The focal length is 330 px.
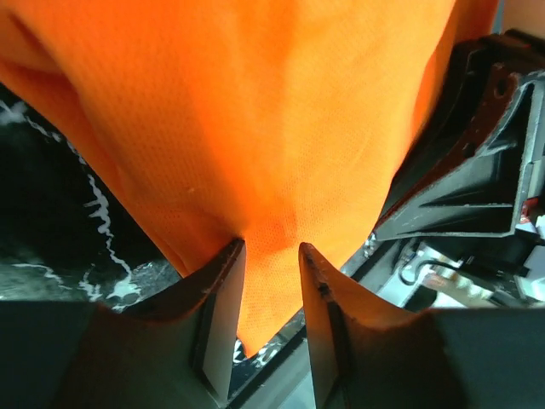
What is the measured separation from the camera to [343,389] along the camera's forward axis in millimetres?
70

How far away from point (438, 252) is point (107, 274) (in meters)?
0.486

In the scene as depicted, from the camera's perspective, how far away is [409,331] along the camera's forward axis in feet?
0.136

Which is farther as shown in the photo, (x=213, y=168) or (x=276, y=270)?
(x=276, y=270)

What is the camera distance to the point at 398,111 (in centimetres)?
16.2

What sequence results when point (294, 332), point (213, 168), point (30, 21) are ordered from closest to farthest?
point (30, 21)
point (213, 168)
point (294, 332)

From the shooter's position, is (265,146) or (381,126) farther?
(381,126)

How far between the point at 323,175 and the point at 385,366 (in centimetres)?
11.0

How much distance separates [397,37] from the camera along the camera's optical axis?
13.3 cm

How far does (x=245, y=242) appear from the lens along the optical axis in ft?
0.465

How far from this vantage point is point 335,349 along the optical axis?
2.96 inches

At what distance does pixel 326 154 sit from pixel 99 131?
0.095 meters

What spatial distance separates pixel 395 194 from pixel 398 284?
38.3 centimetres

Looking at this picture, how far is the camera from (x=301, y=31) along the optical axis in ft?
0.347

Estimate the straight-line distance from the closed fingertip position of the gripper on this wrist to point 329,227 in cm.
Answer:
4.2

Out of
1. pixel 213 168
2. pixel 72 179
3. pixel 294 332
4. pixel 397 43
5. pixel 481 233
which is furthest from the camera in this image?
pixel 294 332

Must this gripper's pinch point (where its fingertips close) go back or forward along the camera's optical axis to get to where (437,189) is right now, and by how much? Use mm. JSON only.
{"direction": "forward", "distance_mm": 47}

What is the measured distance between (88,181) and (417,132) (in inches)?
7.18

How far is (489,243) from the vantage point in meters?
0.452

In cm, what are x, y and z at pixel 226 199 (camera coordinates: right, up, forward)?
(-1.7, 0.3, 12.0)

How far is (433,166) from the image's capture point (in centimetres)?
20.9

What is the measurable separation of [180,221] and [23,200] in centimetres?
4.5

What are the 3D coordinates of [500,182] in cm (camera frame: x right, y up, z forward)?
(13.2, 1.4, 19.1)

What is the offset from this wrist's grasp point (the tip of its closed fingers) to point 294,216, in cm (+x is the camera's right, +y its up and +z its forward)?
(1.1, 1.5, 0.7)

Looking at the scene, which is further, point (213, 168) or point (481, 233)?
point (481, 233)

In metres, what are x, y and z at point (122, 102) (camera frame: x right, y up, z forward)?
(-0.037, 0.025, 0.080)

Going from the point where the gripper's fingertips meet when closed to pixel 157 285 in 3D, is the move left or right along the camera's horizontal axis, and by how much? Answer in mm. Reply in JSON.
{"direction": "left", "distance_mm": 45}
